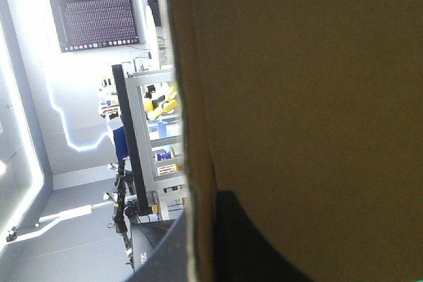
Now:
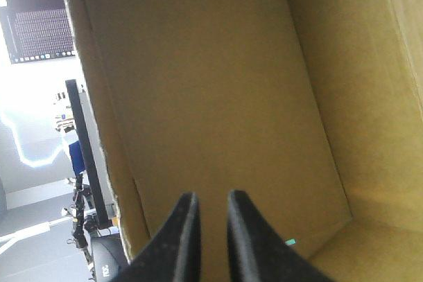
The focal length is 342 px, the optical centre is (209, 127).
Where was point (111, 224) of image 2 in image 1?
[151, 212]
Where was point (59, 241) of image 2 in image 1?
[100, 224]
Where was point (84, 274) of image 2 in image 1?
[123, 259]
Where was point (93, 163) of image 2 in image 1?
[136, 150]
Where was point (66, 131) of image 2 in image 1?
[110, 117]
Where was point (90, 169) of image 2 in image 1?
[133, 155]
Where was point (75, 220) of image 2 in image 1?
[116, 205]
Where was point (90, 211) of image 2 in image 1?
[131, 197]
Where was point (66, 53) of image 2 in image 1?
[116, 42]
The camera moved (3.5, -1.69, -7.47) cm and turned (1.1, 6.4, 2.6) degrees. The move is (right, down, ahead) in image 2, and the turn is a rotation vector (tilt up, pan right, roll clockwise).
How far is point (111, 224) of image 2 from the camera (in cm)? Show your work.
Same point in image 1: (151, 212)
Lens distortion: small
With the camera's turn undone = (151, 212) rotated by (-1.1, -6.4, -2.6) degrees = (115, 225)
Parallax in x = 115 − 111 = 4 px, too small to triangulate
Estimated depth ≈ 186.1 cm
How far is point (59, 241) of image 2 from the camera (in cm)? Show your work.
Same point in image 1: (100, 224)
Lens distortion: small
With the camera's turn undone = (100, 224) rotated by (-1.1, -6.4, -2.6) degrees = (60, 241)
Parallax in x = 60 − 59 = 1 px, too small to triangulate
Estimated depth ≈ 426.9 cm
